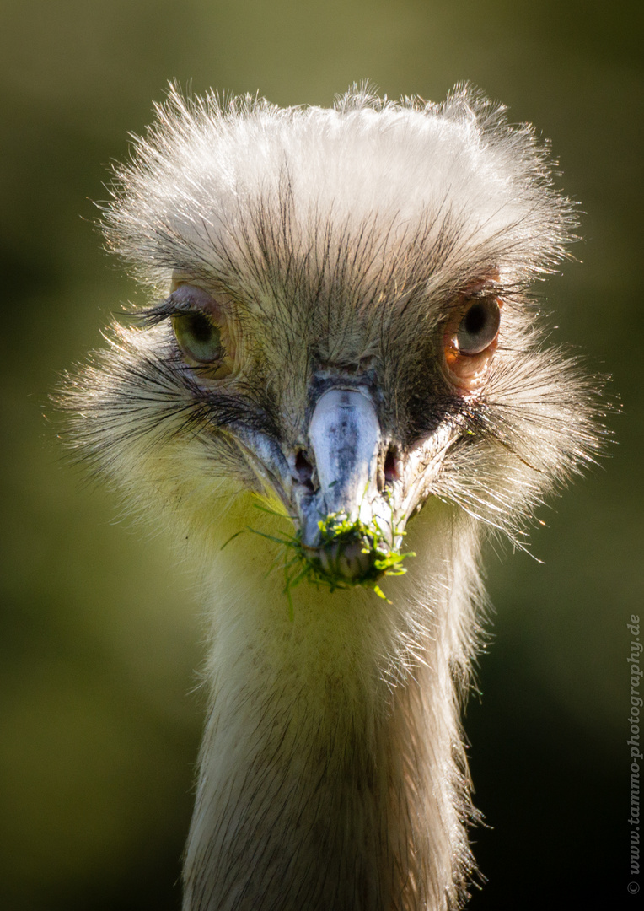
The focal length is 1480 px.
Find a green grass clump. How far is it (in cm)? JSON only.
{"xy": [337, 541], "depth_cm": 42.1}
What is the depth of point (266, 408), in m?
0.491
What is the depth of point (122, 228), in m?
0.563
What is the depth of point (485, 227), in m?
0.524
